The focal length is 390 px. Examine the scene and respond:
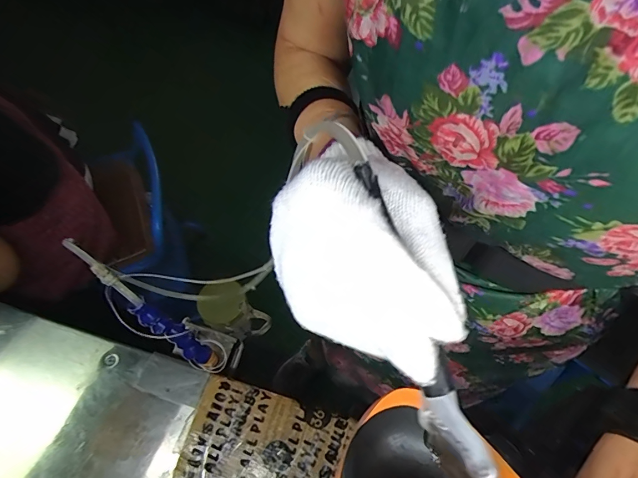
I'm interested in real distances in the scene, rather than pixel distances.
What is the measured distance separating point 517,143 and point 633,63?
5.1 centimetres

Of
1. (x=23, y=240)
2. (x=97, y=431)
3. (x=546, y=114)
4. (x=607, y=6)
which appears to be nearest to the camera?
(x=607, y=6)

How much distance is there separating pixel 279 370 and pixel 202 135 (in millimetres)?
730

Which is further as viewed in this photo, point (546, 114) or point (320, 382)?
point (320, 382)

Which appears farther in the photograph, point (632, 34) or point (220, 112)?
point (220, 112)

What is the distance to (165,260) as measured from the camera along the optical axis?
3.064 ft

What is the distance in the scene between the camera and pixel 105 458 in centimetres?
46.4

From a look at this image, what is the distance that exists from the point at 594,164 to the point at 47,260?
0.828 metres

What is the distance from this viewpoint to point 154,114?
823 mm

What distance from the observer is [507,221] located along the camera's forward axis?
22.6cm

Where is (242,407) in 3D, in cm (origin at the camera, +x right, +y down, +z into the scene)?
(-9.8, 21.5, 49.2)

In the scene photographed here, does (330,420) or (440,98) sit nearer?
(440,98)

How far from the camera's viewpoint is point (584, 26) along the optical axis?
0.138 meters

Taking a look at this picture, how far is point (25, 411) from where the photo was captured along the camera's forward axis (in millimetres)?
872

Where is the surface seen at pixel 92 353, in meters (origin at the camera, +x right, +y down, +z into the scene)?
(-0.313, 0.158, 0.534)

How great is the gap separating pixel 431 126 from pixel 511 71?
0.168 feet

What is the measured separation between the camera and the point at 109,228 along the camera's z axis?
0.857m

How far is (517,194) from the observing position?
20.0 centimetres

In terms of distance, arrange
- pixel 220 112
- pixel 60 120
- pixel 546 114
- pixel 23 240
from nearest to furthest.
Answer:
pixel 546 114, pixel 23 240, pixel 60 120, pixel 220 112

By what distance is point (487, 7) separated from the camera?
14.9 cm

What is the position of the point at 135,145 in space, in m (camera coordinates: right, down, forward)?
(-0.537, -0.274, 1.133)

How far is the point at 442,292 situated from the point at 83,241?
0.834 m

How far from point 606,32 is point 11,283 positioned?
0.805m
